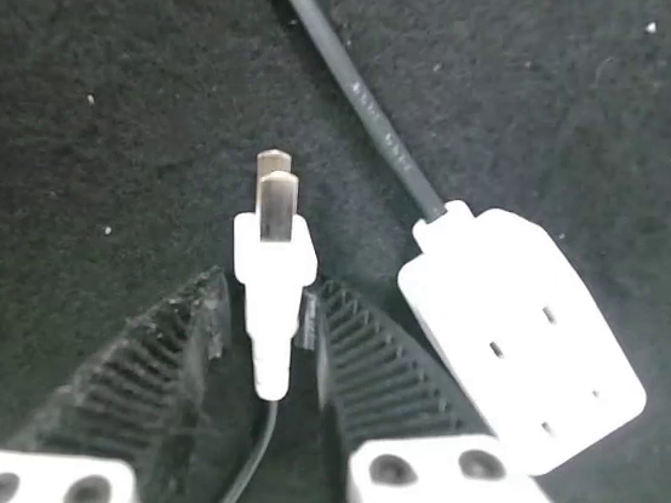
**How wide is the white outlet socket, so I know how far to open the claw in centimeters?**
About 2.9 cm across.

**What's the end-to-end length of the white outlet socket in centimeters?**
It comes to about 5.5 cm.

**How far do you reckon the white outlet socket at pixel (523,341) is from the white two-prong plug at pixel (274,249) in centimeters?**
Looks like 5.1 cm.

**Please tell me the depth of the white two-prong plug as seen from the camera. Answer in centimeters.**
10.3 cm, roughly.

